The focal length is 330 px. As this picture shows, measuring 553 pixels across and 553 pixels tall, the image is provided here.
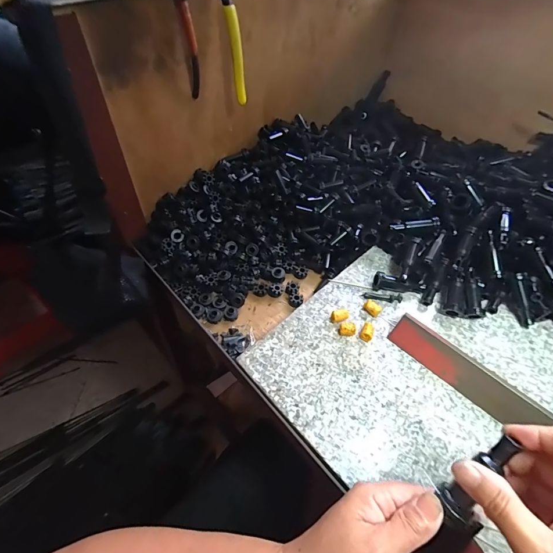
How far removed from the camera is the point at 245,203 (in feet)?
1.58

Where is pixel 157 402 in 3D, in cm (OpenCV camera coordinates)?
(-40.0, 42.3, 109.9)

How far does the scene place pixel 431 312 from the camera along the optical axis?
1.440 feet

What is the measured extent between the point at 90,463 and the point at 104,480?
0.251ft

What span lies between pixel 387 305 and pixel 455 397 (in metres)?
0.13

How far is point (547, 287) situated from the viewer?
17.18 inches

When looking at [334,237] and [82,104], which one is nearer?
[82,104]

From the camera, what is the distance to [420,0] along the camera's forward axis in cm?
56.6

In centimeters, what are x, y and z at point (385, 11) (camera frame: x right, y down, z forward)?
(19.8, -48.5, 58.7)

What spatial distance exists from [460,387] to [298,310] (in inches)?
7.92

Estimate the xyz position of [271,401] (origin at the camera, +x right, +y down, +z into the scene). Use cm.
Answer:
(-0.6, 13.3, 35.4)

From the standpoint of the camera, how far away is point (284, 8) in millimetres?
430

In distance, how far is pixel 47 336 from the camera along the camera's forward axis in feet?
3.89

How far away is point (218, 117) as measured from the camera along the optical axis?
1.503 feet

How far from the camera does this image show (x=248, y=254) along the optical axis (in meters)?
0.47

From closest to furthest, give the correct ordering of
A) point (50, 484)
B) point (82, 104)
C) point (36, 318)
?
point (82, 104)
point (50, 484)
point (36, 318)

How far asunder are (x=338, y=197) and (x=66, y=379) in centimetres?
121.5

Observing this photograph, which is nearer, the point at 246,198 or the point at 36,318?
the point at 246,198

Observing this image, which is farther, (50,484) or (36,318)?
(36,318)

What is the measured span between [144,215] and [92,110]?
6.68 inches

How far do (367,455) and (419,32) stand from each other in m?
0.70

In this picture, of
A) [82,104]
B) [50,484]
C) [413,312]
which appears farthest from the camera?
[50,484]

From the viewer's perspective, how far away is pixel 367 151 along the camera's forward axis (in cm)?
54.2
